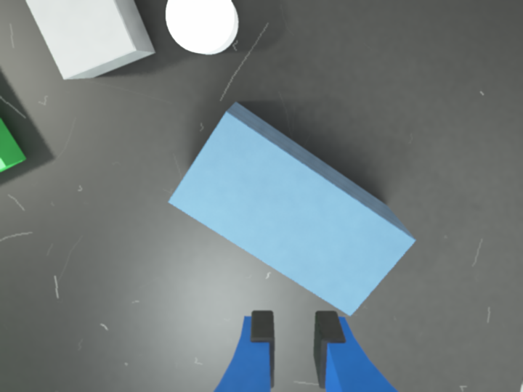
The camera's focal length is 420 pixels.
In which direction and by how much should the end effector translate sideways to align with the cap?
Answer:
0.042 m to the left
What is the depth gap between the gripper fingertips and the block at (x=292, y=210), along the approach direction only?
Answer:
0.110 m
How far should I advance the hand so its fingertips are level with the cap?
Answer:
0.138 m
